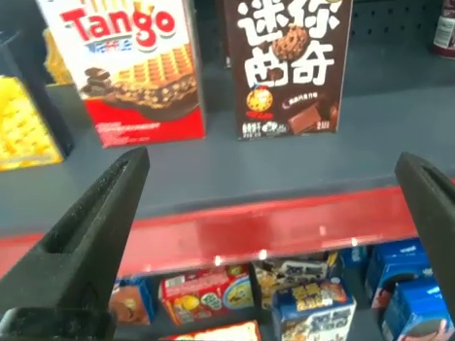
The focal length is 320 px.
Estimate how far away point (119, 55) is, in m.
0.243
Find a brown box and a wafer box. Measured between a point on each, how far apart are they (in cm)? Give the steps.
Brown box: pixel (287, 33), depth ≈ 23.3 cm
Wafer box: pixel (124, 39), depth ≈ 23.5 cm
Offset in the image plane ≈ 12.1 cm
Depth offset = 23.5 − 23.3 = 0.2 cm
Straight-line distance = √(offset in the image plane² + depth offset²) = √(12.1² + 0.2²) = 12.1 cm
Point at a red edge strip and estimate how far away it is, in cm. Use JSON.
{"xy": [237, 233], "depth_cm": 23.3}
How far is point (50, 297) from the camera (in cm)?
6.6
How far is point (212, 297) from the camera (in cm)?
56.9
